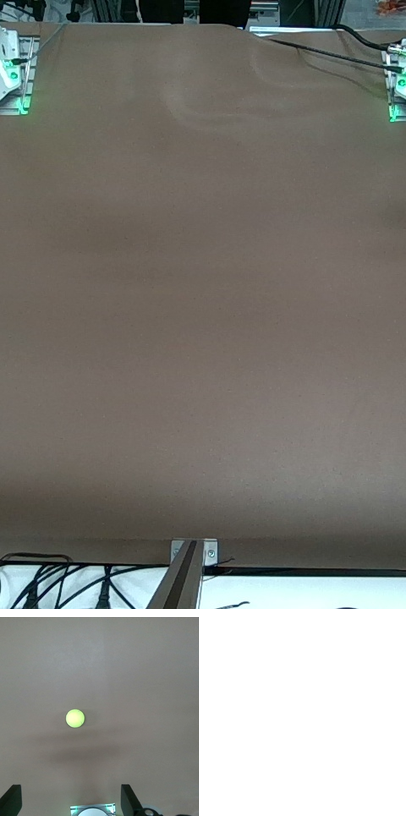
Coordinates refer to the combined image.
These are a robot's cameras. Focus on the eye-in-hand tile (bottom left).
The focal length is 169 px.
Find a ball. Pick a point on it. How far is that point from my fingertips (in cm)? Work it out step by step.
Where the fingertips would meet: pixel (71, 787), depth ≈ 16.4 cm
Ball: pixel (75, 718), depth ≈ 59.0 cm
Ahead = object depth − fingertip depth = 59.0 − 16.4 = 42.6 cm
Right of the fingertips ≈ -1.5 cm
Down from the fingertips ≈ -7.9 cm
Straight-line distance = √(ahead² + right² + down²) = √(42.6² + (-1.5)² + (-7.9)²) = 43.4 cm
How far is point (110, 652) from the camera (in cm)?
58.1
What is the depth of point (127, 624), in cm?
56.2
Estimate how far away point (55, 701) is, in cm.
61.6
